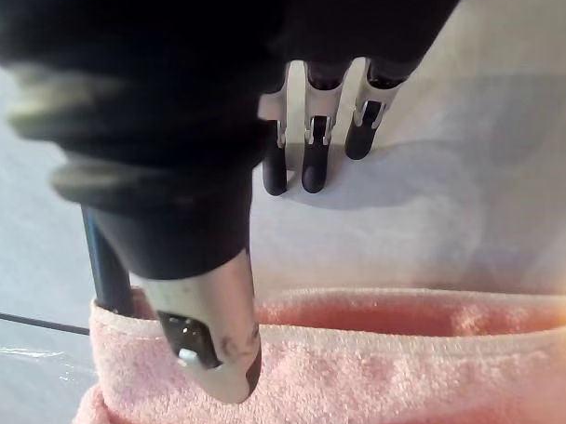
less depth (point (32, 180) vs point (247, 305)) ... point (247, 305)
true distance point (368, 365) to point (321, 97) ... 119 mm
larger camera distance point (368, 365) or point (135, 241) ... point (368, 365)
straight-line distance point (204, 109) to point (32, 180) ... 237 mm
